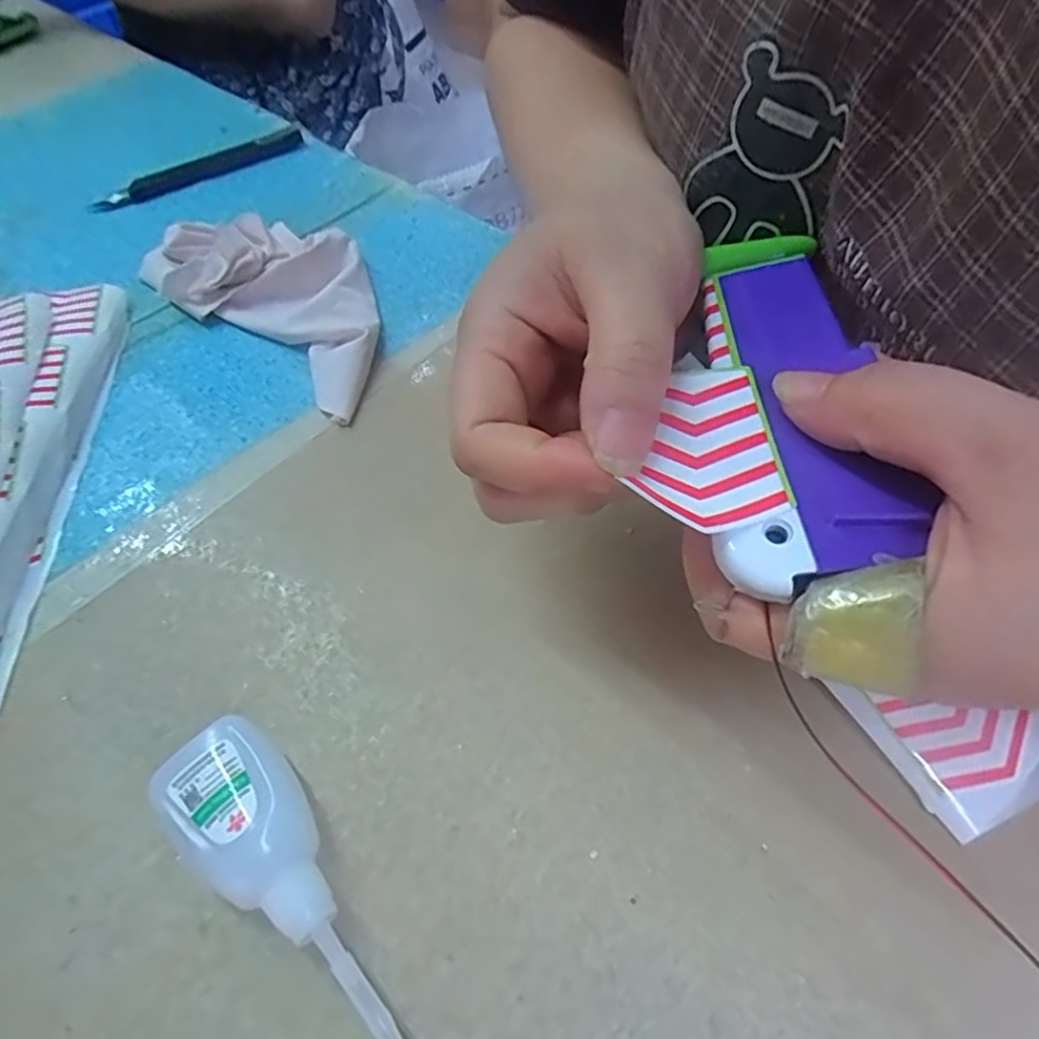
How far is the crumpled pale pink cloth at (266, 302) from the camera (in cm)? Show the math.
Endpoints: (167, 228), (369, 376)
True size ≈ 13.1 cm
Size in the image = √((369 - 167)² + (376 - 228)²) = 250 px
Focal length ≈ 630 px
Distance from the camera = focal length × true size / size in the image = 630 × 13.1 / 250 = 33.0 cm
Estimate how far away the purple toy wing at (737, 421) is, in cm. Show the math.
Endpoints: (707, 248), (859, 569)
True size ≈ 9.8 cm
Size in the image = √((859 - 707)² + (569 - 248)²) = 355 px
Distance from the camera = focal length × true size / size in the image = 630 × 9.8 / 355 = 17.4 cm
